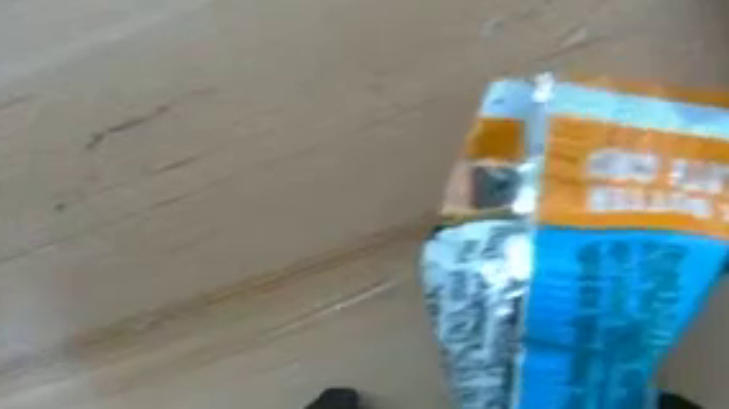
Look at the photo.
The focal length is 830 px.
est. distance the spot at (679,83) to the spot at (359,267) (centimetres) ... 4.2
closer to viewer the spot at (331,310) vs the spot at (581,338) ... spot at (581,338)
the spot at (681,366) z-depth (centimetres) ... 9.9
distance the spot at (428,162) to the spot at (331,310) (centimetres) ... 2.2
